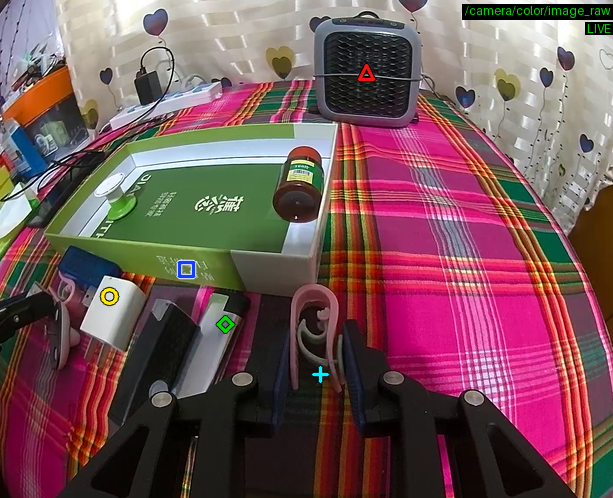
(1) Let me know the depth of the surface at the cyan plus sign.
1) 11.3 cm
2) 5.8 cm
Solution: 1
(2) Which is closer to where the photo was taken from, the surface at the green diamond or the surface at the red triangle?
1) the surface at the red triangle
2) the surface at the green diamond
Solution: 2
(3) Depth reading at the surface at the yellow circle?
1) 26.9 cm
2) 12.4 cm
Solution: 2
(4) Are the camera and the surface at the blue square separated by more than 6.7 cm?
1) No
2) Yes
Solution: 2
